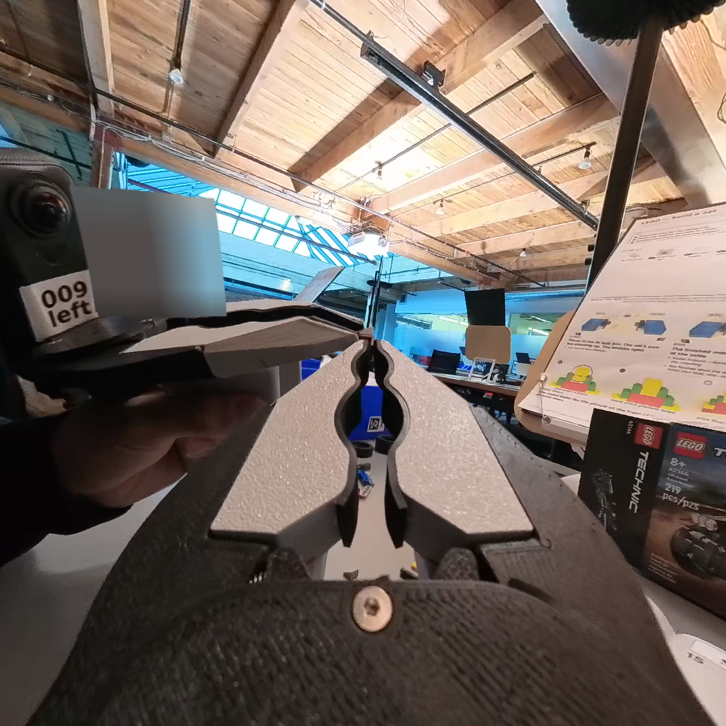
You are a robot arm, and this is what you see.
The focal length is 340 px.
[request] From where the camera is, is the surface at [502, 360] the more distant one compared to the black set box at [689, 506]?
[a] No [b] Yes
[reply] b
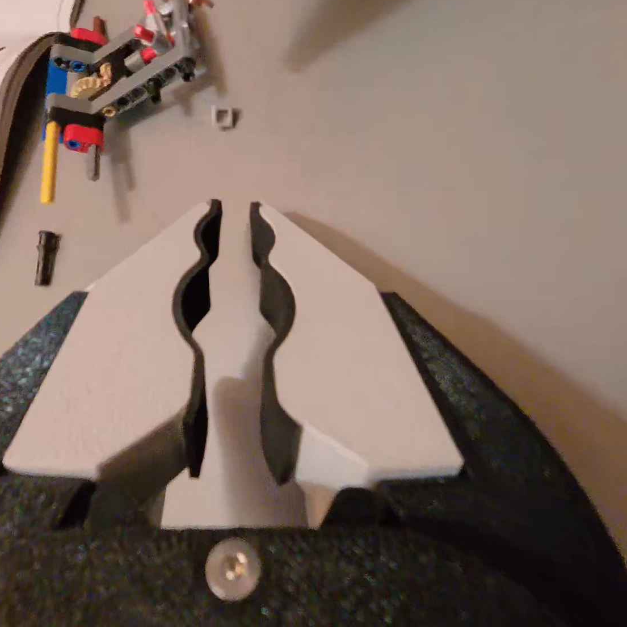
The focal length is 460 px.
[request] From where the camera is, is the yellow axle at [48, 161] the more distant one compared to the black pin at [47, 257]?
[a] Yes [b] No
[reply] b
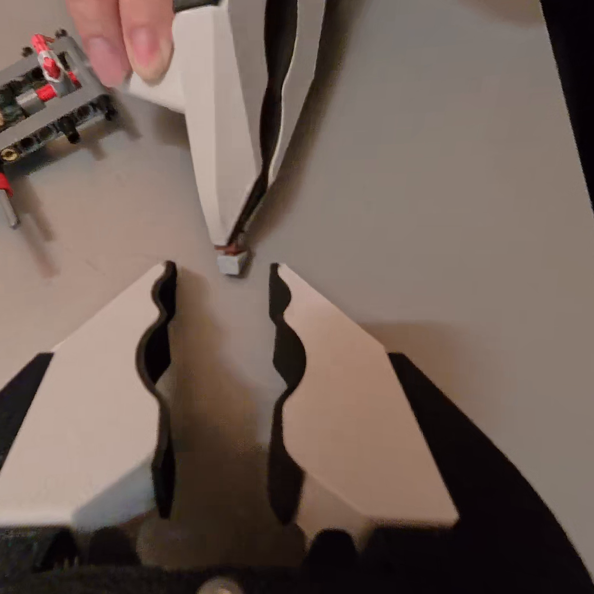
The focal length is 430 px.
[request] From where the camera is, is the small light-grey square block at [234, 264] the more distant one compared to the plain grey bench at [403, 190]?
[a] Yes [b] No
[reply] b
